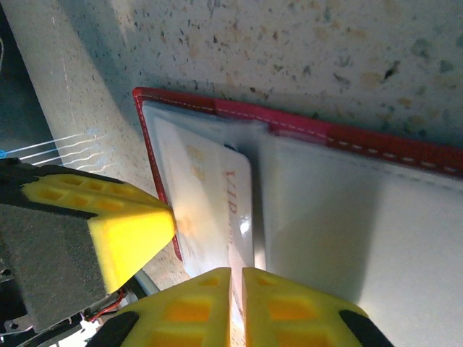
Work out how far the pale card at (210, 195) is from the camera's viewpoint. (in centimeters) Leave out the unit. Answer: 10
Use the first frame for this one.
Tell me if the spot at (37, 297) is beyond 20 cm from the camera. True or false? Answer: False.
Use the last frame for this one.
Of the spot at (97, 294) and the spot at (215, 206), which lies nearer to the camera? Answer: spot at (215, 206)
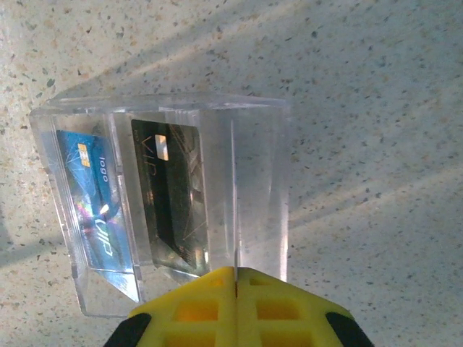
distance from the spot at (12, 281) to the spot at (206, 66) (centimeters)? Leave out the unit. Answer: 18
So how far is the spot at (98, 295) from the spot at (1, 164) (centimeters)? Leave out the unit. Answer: 10
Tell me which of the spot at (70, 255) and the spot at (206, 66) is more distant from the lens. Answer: spot at (70, 255)
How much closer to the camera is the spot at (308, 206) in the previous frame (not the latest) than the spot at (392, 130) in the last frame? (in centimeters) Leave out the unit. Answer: 11
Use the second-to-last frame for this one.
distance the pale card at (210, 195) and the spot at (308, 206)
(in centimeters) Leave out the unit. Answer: 4
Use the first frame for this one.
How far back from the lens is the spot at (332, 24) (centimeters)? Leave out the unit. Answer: 6
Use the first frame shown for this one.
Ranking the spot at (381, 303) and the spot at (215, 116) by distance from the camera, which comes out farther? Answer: spot at (215, 116)
